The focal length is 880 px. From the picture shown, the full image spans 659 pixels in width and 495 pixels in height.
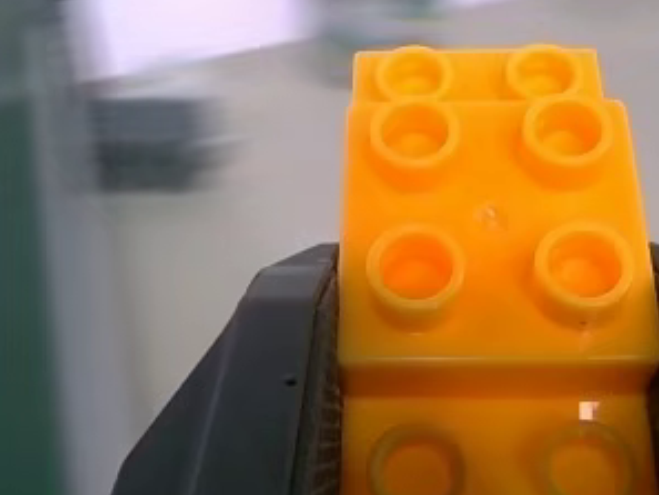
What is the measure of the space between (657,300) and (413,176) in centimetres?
2.8

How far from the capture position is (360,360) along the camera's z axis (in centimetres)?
8.6

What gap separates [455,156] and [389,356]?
0.079 ft

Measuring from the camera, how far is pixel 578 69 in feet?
0.34

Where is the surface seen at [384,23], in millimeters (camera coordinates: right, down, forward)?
(34, -136, 526)

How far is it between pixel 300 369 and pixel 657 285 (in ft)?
0.12

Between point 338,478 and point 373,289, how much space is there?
0.02m

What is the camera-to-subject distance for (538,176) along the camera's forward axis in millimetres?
94

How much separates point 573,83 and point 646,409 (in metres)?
0.04

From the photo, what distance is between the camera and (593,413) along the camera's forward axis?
0.282 feet

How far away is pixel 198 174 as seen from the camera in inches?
18.21

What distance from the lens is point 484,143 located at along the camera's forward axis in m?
0.10

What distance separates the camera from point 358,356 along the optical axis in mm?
86

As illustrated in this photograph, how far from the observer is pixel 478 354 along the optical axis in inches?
3.32

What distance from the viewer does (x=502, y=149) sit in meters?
0.10

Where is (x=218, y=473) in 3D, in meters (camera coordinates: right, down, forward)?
(-0.008, 0.016, 0.065)

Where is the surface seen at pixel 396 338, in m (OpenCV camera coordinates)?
(0.007, 0.009, 0.086)

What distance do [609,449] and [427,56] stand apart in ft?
0.17
